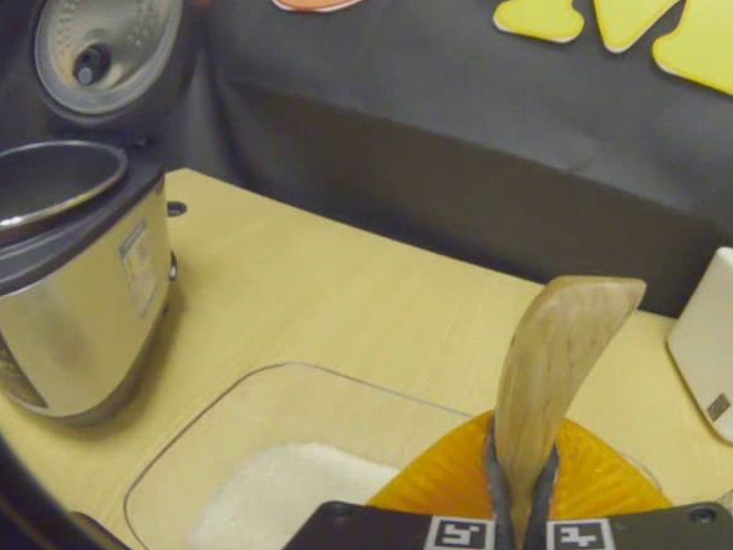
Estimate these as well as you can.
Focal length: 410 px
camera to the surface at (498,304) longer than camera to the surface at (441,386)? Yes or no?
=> yes
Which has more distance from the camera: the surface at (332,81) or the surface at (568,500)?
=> the surface at (332,81)
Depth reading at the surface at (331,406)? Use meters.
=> 0.285 m
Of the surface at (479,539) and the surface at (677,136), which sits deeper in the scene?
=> the surface at (677,136)
